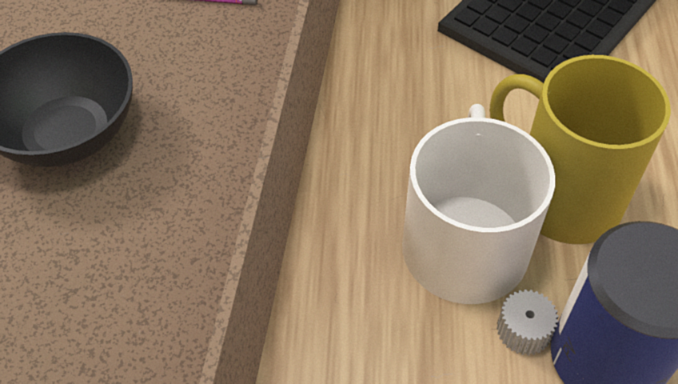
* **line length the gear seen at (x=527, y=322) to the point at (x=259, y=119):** 10.5 in
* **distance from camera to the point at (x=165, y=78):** 27.1 in
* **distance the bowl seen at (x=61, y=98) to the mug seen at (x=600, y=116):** 16.5 in
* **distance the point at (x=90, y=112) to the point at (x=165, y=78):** 2.7 in
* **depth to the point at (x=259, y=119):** 26.0 in
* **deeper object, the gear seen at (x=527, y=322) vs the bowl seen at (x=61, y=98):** The bowl
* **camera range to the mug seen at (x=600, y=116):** 23.3 in
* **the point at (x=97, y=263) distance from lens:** 22.9 in
